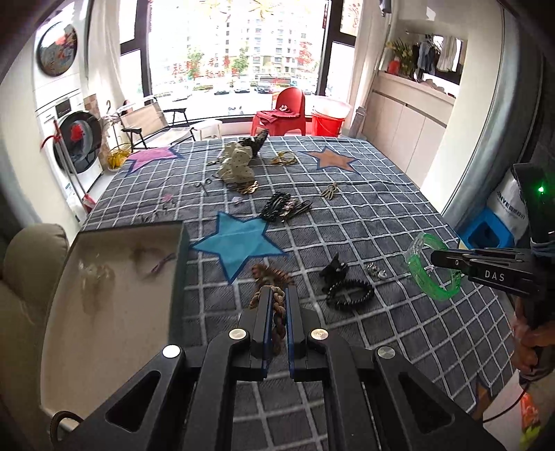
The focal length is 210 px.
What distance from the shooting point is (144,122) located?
1.242m

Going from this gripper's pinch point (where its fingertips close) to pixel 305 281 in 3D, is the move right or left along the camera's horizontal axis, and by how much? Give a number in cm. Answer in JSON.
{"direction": "right", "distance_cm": 3.1}

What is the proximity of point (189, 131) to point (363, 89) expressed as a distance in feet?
5.479

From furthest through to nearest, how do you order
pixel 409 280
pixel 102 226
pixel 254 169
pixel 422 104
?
pixel 422 104 > pixel 254 169 > pixel 102 226 > pixel 409 280

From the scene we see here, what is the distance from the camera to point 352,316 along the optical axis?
22.8cm

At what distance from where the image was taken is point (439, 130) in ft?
3.506

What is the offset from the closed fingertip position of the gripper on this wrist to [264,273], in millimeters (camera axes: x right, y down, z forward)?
(-18, 9, 124)

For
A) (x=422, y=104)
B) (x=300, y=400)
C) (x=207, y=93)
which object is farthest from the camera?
(x=207, y=93)

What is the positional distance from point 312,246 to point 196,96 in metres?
2.137

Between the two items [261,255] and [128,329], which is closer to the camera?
[128,329]

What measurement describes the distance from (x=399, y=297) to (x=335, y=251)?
0.370ft

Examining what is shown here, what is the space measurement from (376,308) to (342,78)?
7.516 ft

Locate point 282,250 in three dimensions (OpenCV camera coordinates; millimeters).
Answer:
(3, 17, 291)

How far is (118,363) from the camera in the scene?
0.156 metres

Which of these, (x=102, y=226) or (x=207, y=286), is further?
(x=102, y=226)

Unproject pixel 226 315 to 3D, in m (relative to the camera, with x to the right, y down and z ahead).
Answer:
(-0.059, 0.086, 0.222)

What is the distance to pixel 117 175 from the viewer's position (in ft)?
1.370

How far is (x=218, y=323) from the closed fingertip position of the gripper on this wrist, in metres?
0.122

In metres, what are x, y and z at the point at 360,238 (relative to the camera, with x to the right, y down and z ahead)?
(0.124, 0.002, 0.316)

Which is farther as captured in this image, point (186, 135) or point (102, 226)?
point (186, 135)

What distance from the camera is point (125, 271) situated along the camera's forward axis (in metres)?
0.238

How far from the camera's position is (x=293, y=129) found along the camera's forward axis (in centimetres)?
162.2

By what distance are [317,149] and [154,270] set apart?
49.1 centimetres

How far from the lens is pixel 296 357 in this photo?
65 mm

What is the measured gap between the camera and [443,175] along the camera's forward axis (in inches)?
41.29

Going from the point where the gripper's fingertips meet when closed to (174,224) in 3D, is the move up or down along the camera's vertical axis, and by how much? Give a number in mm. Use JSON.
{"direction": "up", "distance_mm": 52}

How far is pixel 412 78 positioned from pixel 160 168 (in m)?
2.383
